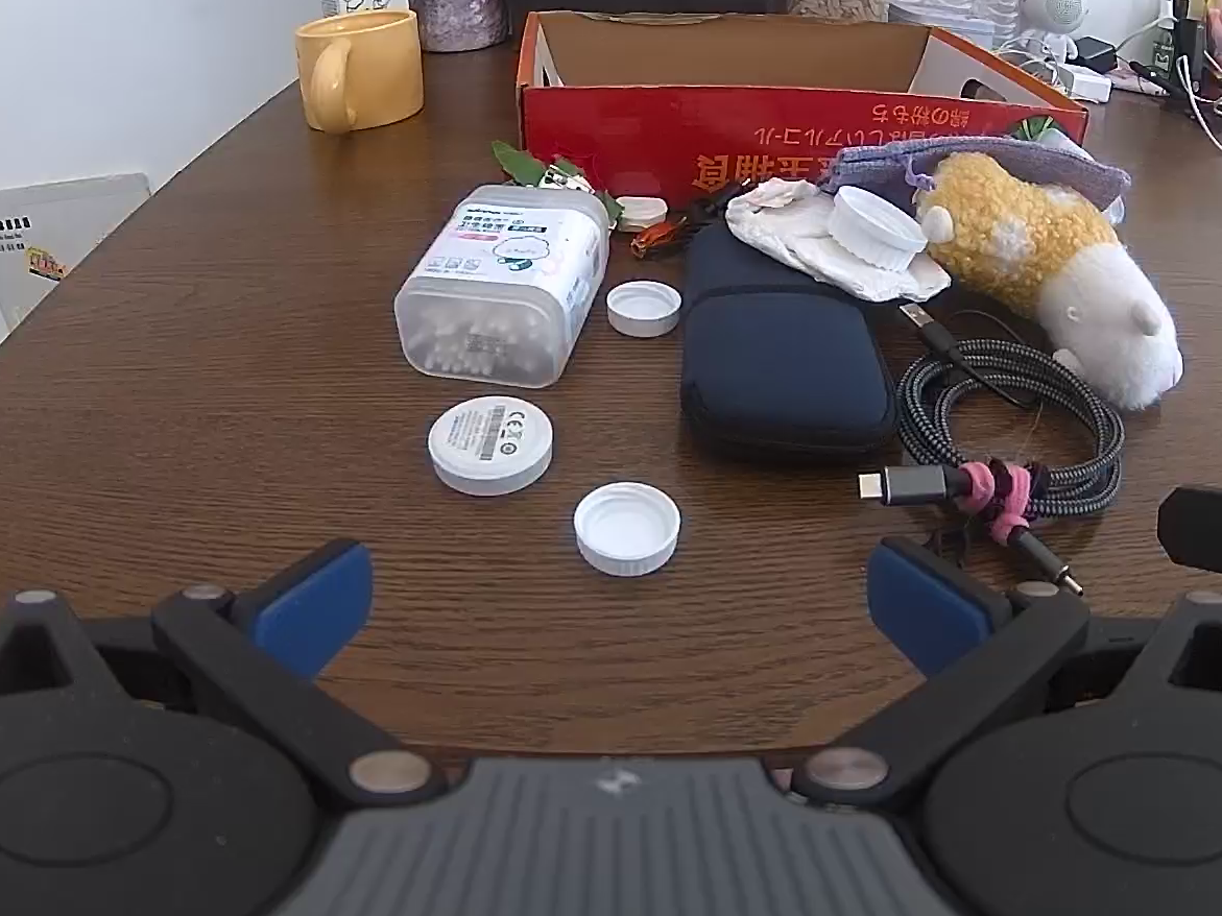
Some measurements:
<question>If you index the photo as a matrix with rows counted from the top, does the white round lid near (x=488, y=444) sit in an earlier row than the yellow ceramic mug near (x=361, y=63)?</question>
<answer>No.</answer>
<question>For a time-of-flight sensor at the lens, would the white round lid near (x=488, y=444) or the yellow ceramic mug near (x=361, y=63) return its echo later? Answer the white round lid near (x=488, y=444) or the yellow ceramic mug near (x=361, y=63).</question>
<answer>The yellow ceramic mug.</answer>
<question>If this picture were projected onto a translucent screen, which side would the yellow ceramic mug near (x=361, y=63) be on for someone watching from behind it: left or right?</question>
<answer>Right.</answer>
<question>If you covered the left half of this photo with your hand, would most of the yellow ceramic mug near (x=361, y=63) still be visible?</question>
<answer>No.</answer>
<question>If the yellow ceramic mug near (x=361, y=63) were put where the white round lid near (x=488, y=444) is and the white round lid near (x=488, y=444) where the yellow ceramic mug near (x=361, y=63) is, would the white round lid near (x=488, y=444) be moving toward the camera?</question>
<answer>No.</answer>
